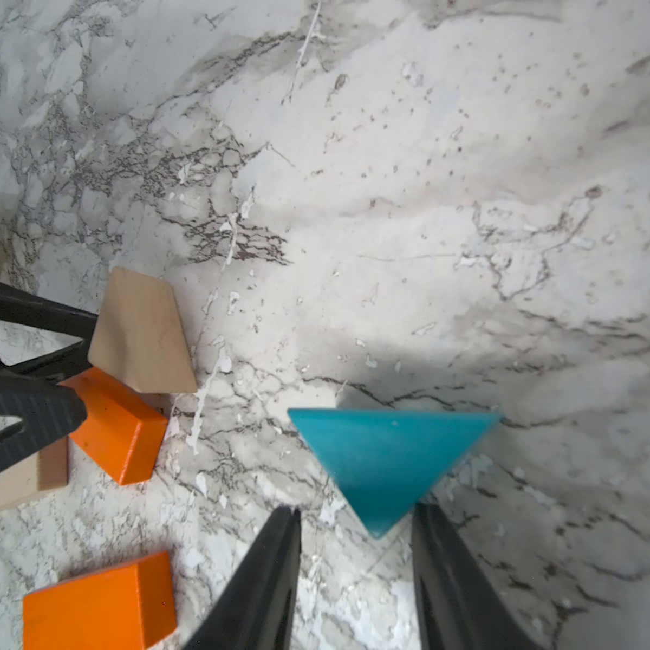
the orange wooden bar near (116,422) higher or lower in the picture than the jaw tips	higher
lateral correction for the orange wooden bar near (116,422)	left
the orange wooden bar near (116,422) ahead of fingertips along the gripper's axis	5.9 centimeters
